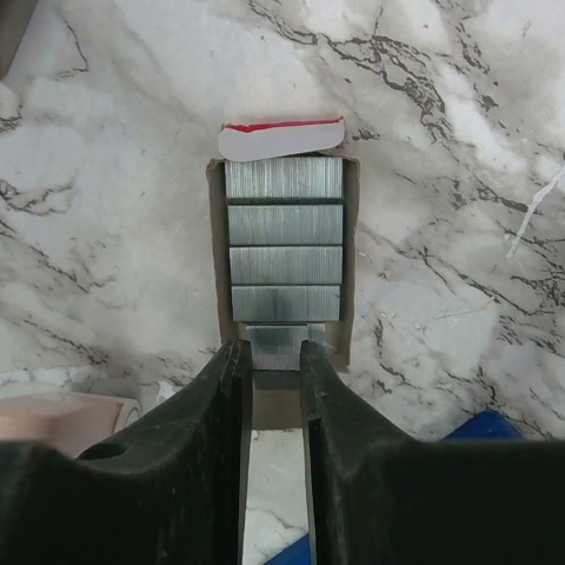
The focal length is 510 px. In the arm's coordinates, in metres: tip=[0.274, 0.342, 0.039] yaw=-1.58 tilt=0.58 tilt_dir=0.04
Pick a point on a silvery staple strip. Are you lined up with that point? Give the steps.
Silvery staple strip: at (288, 177)
Spot straight below the gripper: (279, 328)
Error right in the picture ≈ 0.005 m
Error up in the picture ≈ 0.048 m
Picture right, in the arm's axes = (cos(yaw), sin(yaw)) = (cos(-1.58), sin(-1.58)) = (-0.009, -1.000)
Picture up, in the arm's axes = (-sin(yaw), cos(yaw)) = (1.000, -0.009)
Move = error right · picture right + error up · picture up = 0.005 · (-0.009, -1.000) + 0.048 · (1.000, -0.009) = (0.048, -0.005) m
New position = tip + move = (0.274, 0.342) + (0.048, -0.005) = (0.322, 0.337) m
Length of the move = √(0.048² + (-0.005)²) = 0.048 m
Lined up (within 0.02 m)? 0.048 ≥ 0.02, so no
